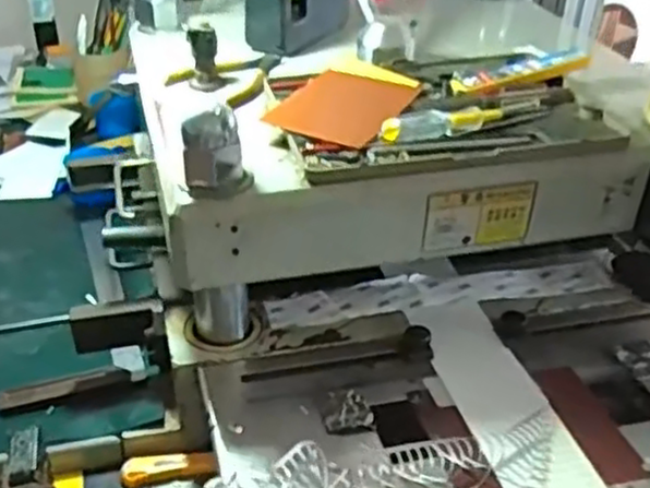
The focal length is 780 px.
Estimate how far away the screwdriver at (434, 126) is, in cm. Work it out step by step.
Edge pixels: (379, 132), (504, 115)
Physical span across the view ≈ 9.8 cm
Span in pixels = sqrt((504 - 379)^2 + (132 - 115)^2) = 126 px
Depth = focal length * physical span / span in pixels = 780 * 9.8 / 126 = 60.7 cm
